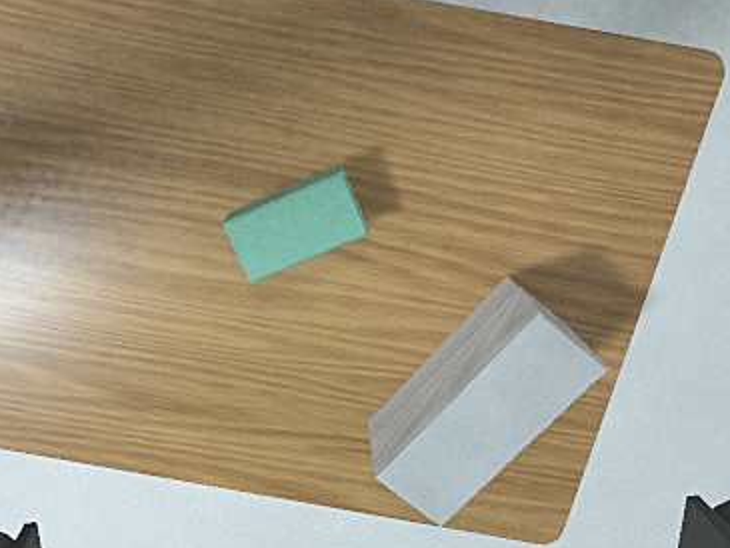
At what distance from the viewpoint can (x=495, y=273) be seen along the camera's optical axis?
31.1 centimetres

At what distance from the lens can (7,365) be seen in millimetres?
307

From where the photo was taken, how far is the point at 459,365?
0.947 ft

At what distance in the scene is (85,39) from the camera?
0.884ft

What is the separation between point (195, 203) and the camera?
29.2 cm

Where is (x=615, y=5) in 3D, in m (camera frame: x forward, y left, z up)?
(0.283, -0.097, 0.106)

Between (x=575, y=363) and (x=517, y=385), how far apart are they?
0.02 meters

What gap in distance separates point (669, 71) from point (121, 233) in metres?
0.24

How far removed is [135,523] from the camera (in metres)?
0.34

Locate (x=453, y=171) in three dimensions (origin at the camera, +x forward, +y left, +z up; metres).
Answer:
(0.296, -0.037, 0.044)

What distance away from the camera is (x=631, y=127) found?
29.7 cm

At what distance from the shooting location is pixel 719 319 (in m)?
0.32
